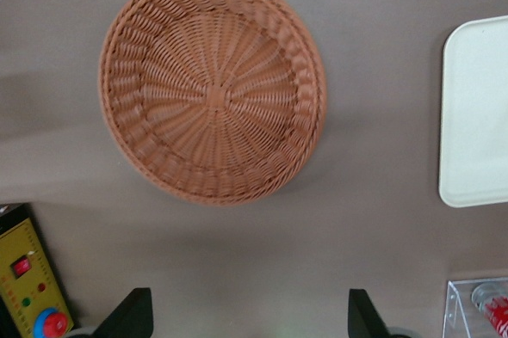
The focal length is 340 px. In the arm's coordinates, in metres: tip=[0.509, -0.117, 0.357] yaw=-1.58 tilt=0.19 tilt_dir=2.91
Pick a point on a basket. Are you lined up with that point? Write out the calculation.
Basket: at (211, 89)
Spot straight below the gripper: (277, 142)
Gap right in the picture ~ -0.092 m
Gap up in the picture ~ 0.075 m
Picture right, in the arm's axes = (cos(yaw), sin(yaw)) = (cos(-1.58), sin(-1.58)) = (-0.009, -1.000)
Picture up, in the arm's axes = (-sin(yaw), cos(yaw)) = (1.000, -0.009)
Move = gap right * picture right + gap up * picture up = -0.092 * (-0.009, -1.000) + 0.075 * (1.000, -0.009) = (0.076, 0.091) m
New position = tip + move = (0.509, -0.117) + (0.076, 0.091) = (0.585, -0.026) m
Length of the move = sqrt(0.076**2 + 0.091**2) = 0.119 m
Lined up (within 0.02 m)? 0.119 >= 0.02, so no
